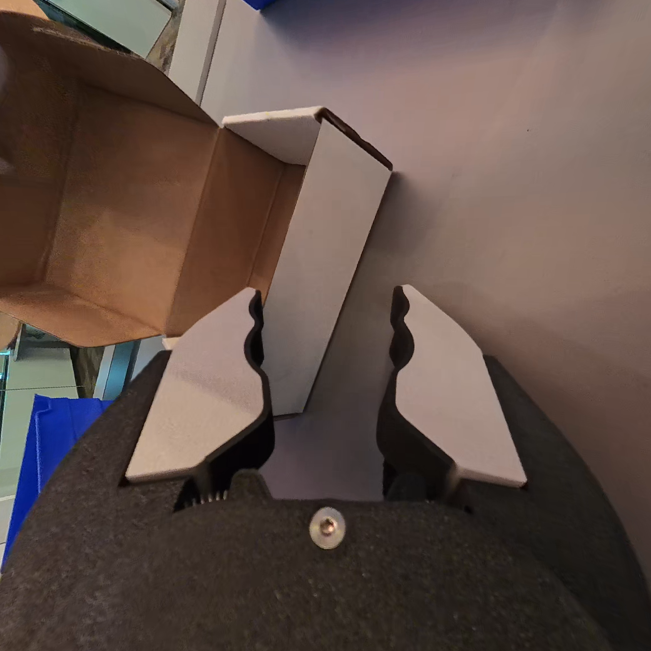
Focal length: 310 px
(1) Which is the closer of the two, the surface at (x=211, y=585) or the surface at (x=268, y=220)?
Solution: surface at (x=211, y=585)
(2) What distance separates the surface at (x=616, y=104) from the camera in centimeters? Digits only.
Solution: 10.0
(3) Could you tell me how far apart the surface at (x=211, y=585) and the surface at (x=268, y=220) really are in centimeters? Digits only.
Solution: 22.3
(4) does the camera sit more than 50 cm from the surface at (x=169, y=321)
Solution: no
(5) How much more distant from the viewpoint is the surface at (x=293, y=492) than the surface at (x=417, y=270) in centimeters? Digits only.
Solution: 4.9
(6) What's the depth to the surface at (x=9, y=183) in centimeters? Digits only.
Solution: 19.1
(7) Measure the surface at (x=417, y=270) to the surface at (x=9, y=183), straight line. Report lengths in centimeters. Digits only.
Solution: 25.1
